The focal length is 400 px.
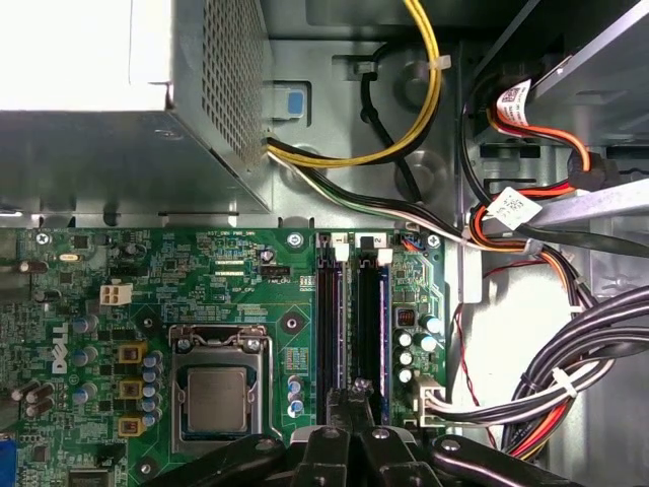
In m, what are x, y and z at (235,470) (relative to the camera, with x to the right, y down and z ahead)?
(-0.019, 0.049, 0.088)

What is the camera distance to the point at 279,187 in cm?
22.3

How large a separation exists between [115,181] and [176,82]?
0.073 m

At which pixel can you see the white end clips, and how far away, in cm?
(342, 252), 19.2 cm

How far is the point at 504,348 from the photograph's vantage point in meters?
0.225

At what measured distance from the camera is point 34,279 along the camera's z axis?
0.688ft

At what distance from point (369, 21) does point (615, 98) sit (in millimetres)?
121

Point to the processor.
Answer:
(219, 398)

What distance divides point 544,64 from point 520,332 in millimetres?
142

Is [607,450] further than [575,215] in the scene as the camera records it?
Yes

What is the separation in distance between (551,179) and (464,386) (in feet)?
0.404

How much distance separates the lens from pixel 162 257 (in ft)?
0.692

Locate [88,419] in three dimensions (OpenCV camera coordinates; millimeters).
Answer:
(-122, 89, 207)

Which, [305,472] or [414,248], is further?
[414,248]

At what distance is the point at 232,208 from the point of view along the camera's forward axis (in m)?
0.199

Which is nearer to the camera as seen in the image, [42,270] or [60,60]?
[60,60]

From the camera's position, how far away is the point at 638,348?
0.147 meters

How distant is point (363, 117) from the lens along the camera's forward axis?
8.88 inches

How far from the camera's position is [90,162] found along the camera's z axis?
4.28 inches
